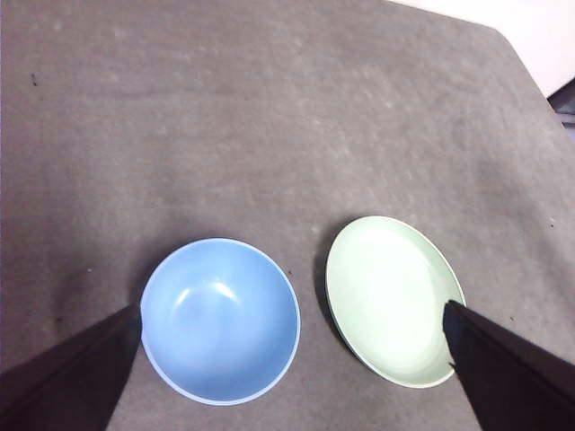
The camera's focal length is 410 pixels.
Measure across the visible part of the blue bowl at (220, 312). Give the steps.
True size ≈ 14.1 cm
Opposite edges: (216, 238), (225, 404)
Apparent size = sqrt((225 - 216)^2 + (404 - 238)^2) = 166 px
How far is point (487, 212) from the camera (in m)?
0.668
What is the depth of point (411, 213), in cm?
58.4
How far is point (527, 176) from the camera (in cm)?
78.1
